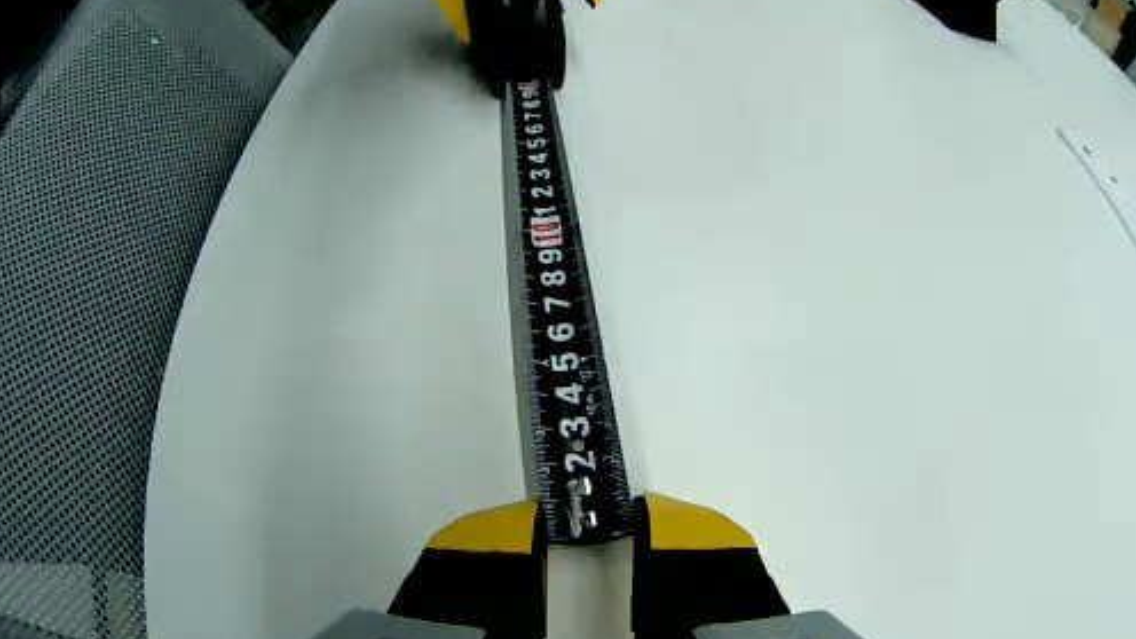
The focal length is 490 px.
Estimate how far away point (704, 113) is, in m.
0.23
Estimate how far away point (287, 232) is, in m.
0.19
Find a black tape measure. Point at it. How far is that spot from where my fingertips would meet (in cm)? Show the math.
Where the fingertips would meet: at (606, 484), depth ≈ 12.5 cm
Black tape measure: at (582, 493), depth ≈ 11.7 cm
Ahead = object depth − fingertip depth = 11.7 − 12.5 = -0.8 cm
Right of the fingertips ≈ -0.6 cm
Down from the fingertips ≈ -0.1 cm
Distance = √(ahead² + right² + down²) = √((-0.8)² + (-0.6)² + (-0.1)²) = 1.0 cm
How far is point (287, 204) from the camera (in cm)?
20.3
